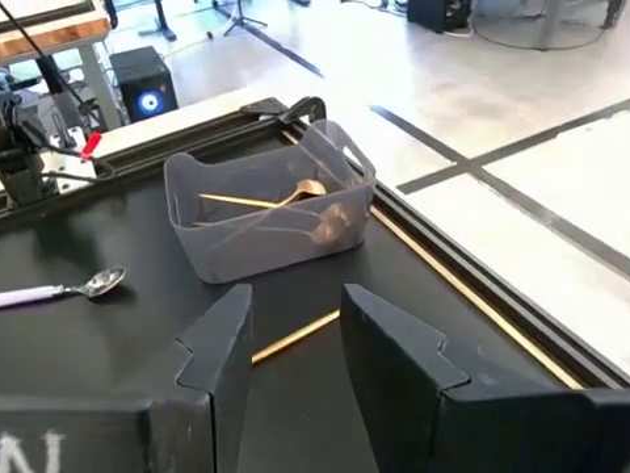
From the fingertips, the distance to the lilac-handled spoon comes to 40.7 centimetres.
